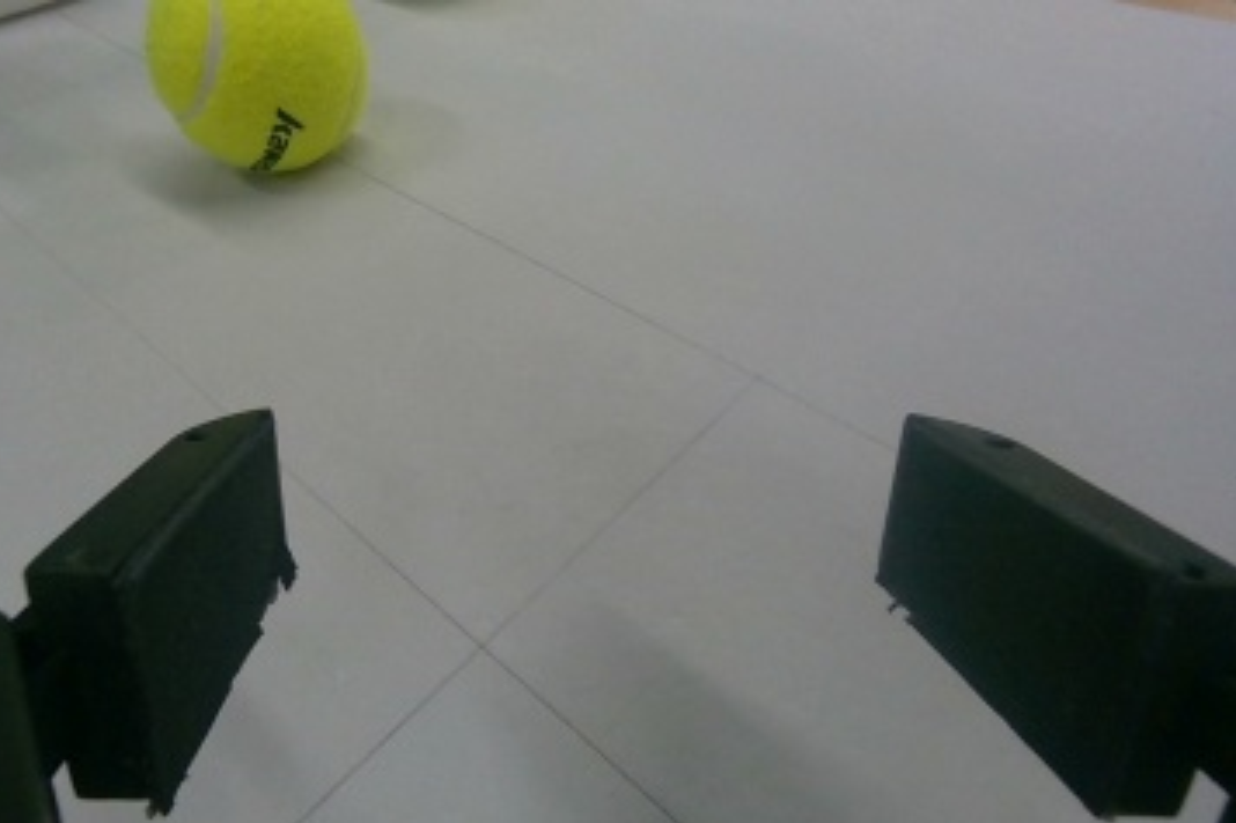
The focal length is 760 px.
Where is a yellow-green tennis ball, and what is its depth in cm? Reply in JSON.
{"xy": [255, 60], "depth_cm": 21.5}
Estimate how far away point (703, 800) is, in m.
0.12
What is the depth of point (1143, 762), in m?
0.07
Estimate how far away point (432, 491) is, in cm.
16.2
